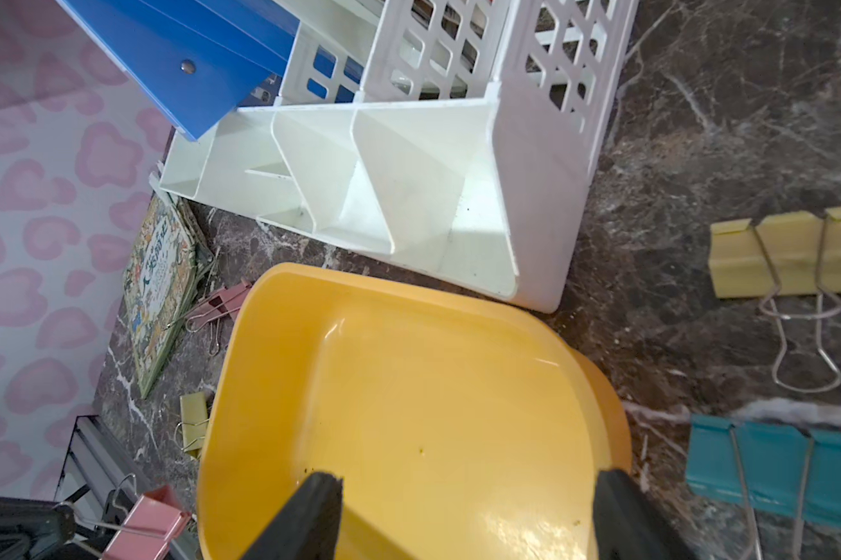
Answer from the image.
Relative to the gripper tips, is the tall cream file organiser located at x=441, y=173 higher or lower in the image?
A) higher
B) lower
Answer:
A
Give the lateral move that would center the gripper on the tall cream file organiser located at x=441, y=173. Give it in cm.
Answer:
1.3 cm left.
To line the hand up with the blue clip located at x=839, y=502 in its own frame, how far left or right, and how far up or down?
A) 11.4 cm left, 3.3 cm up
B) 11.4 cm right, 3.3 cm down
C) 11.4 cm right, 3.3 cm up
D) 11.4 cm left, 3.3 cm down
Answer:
B
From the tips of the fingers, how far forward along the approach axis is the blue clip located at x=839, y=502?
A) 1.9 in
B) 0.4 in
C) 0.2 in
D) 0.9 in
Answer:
D
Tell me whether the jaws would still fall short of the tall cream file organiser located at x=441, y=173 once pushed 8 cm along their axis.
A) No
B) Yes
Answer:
B
